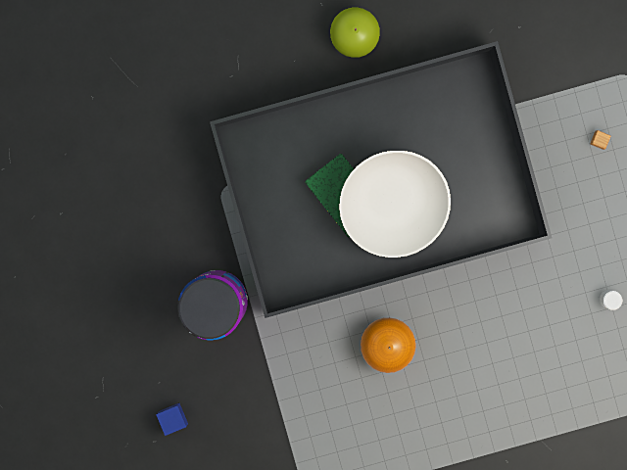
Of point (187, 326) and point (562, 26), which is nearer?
point (187, 326)

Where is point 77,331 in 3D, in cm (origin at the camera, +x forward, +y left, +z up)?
(203.0, 31.3, -12.8)

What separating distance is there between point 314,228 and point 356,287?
10.0cm

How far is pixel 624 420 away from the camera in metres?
2.031

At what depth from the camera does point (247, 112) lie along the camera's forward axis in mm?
1947

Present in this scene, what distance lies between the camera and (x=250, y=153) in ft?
6.626

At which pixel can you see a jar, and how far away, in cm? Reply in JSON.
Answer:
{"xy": [212, 305], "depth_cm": 187.5}

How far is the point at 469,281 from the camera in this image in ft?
6.646

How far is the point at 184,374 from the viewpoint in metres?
2.031

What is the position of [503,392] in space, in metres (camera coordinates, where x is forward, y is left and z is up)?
(2.029, -0.251, -0.208)

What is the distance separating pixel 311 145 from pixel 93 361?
0.407m

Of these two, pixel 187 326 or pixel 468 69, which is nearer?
pixel 187 326

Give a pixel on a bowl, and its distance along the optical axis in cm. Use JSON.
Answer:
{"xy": [395, 204], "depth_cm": 199.0}

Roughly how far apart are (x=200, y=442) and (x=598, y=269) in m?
0.575

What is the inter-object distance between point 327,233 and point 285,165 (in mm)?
105

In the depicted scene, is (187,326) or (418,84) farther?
(418,84)

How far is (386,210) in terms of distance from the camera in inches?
78.41

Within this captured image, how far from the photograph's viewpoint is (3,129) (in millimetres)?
2024

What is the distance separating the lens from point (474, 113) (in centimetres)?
201.8
